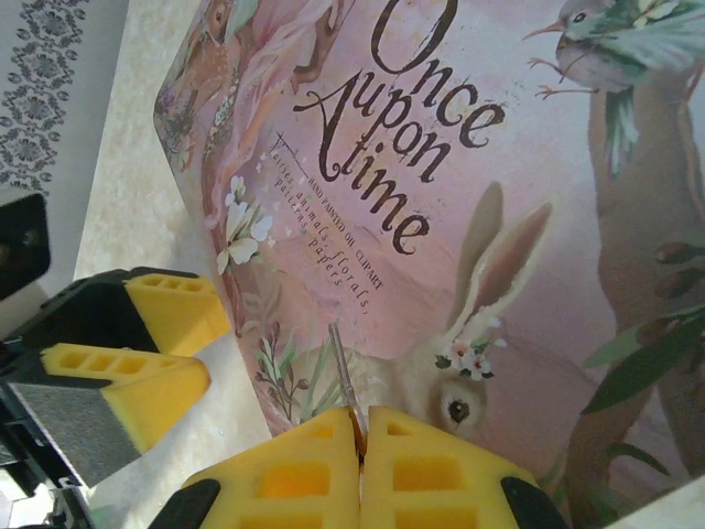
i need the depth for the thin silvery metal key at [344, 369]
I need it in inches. Close to 4.3 inches.
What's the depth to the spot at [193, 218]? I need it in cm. Depth: 17.8 centimeters.
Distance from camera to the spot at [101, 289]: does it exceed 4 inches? yes
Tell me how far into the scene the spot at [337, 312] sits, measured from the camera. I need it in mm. About 113 millimeters from the camera.
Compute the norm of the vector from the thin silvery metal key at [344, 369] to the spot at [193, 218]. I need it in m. Straight line: 0.104 meters.
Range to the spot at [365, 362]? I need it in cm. 10.5 centimeters from the camera.
